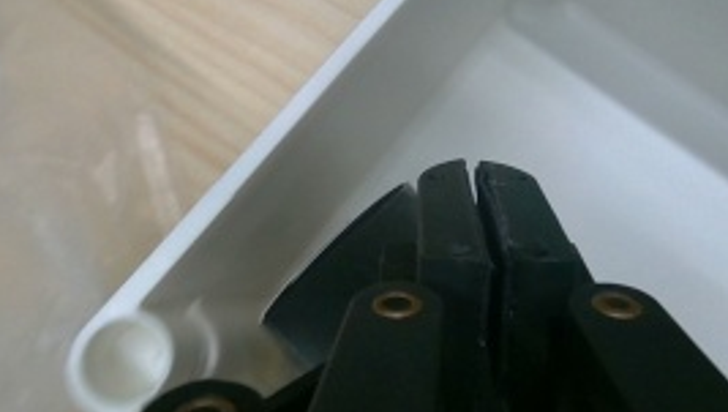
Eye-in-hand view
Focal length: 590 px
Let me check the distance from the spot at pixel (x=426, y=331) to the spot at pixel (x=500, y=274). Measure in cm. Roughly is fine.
2 centimeters.

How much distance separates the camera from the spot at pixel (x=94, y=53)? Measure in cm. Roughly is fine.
22 centimeters.

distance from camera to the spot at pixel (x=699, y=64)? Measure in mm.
198 millimeters.

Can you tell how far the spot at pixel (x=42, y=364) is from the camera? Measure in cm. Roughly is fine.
20 centimeters.

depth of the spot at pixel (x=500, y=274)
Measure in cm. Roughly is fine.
8 centimeters.

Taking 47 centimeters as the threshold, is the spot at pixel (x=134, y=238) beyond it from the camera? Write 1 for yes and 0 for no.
0

